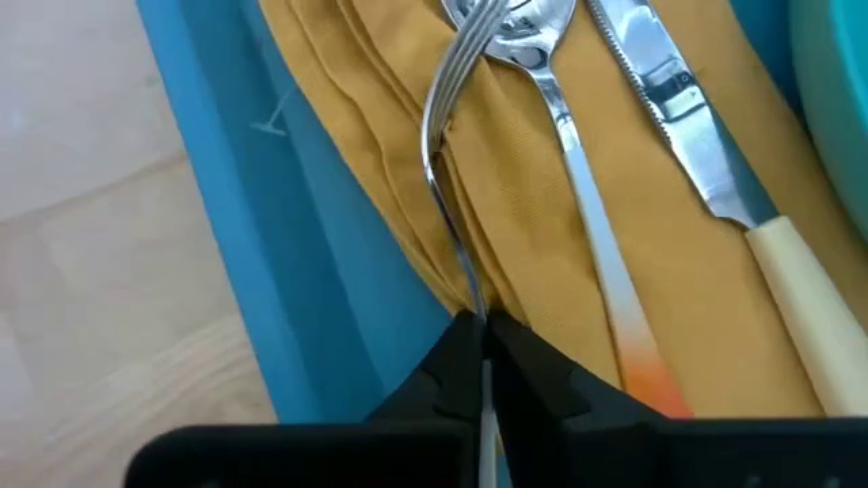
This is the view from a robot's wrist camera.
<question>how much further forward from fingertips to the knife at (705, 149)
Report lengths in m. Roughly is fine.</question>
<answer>0.02</answer>
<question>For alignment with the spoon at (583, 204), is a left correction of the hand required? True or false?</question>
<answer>False.</answer>
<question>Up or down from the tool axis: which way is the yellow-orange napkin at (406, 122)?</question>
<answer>up</answer>
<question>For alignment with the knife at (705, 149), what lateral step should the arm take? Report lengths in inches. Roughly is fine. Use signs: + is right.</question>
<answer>+2</answer>
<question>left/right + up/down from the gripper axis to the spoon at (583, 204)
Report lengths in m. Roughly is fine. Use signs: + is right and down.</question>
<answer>+0.03, -0.03</answer>
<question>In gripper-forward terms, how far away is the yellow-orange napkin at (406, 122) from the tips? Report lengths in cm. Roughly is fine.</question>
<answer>2</answer>
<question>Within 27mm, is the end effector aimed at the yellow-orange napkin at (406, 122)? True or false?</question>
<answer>False.</answer>
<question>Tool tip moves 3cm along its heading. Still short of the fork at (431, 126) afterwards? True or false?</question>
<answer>False.</answer>
